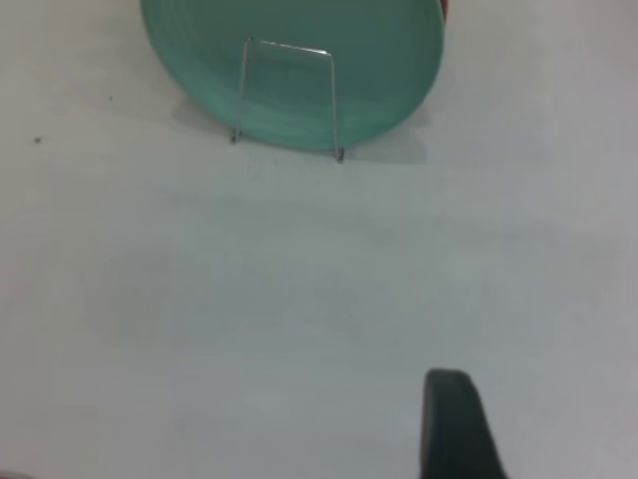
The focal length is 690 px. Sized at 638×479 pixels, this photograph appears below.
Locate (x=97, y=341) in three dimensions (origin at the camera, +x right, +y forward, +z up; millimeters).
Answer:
(-144, 445, -66)

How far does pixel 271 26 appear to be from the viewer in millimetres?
514

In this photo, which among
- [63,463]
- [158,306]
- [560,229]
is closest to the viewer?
[63,463]

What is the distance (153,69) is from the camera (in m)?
0.574

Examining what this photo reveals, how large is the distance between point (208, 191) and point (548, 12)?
0.358m

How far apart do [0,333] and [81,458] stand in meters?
0.102

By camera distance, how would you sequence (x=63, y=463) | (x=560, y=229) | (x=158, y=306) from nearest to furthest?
(x=63, y=463) < (x=158, y=306) < (x=560, y=229)

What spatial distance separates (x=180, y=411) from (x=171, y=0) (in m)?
0.296

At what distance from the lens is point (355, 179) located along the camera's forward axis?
0.526m

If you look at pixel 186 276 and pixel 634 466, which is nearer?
pixel 634 466

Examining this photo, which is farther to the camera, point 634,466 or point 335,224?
point 335,224

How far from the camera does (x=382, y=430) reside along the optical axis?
1.390ft

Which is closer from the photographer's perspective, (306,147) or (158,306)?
(158,306)

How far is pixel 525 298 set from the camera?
47.8 centimetres

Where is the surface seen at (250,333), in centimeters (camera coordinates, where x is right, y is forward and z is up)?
(-4.6, 45.4, -6.3)

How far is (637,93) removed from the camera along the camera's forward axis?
0.587 meters

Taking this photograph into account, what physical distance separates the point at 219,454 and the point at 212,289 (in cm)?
11.2

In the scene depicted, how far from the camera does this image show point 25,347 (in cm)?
44.1

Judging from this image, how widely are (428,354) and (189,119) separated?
10.38 inches

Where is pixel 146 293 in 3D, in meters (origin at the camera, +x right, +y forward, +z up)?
(-0.117, 0.465, -0.037)

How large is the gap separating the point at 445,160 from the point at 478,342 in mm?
153

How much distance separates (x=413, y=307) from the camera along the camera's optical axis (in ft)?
1.543

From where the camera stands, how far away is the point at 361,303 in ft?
1.541
